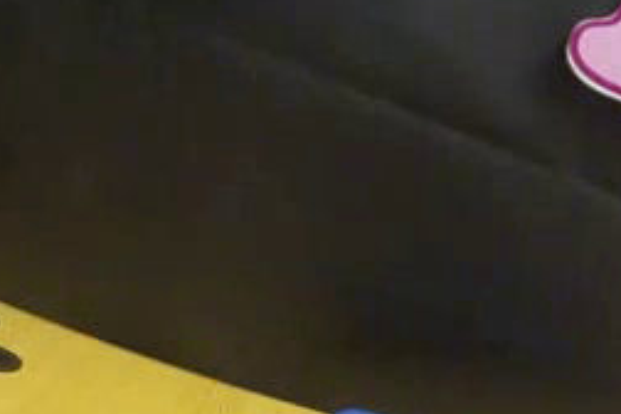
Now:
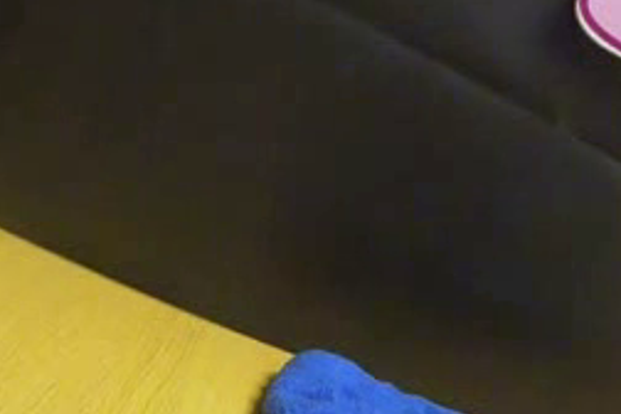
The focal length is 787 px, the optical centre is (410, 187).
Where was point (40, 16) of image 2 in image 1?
[50, 107]
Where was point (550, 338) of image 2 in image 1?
[581, 378]
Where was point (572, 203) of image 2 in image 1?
[587, 244]
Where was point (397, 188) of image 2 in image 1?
[414, 246]
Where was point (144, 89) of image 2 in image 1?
[158, 171]
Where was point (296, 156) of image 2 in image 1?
[313, 224]
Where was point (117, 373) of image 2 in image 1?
out of view
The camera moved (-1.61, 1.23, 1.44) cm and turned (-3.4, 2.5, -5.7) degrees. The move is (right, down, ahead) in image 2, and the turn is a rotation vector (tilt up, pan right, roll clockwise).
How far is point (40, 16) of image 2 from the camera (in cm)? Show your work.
Same point in image 1: (50, 107)
Lens distortion: too large to triangulate
Depth by eye ≈ 49.2 cm
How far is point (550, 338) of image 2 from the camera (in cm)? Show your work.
Same point in image 1: (581, 378)
Lens distortion: too large to triangulate
Depth by eye ≈ 59.0 cm
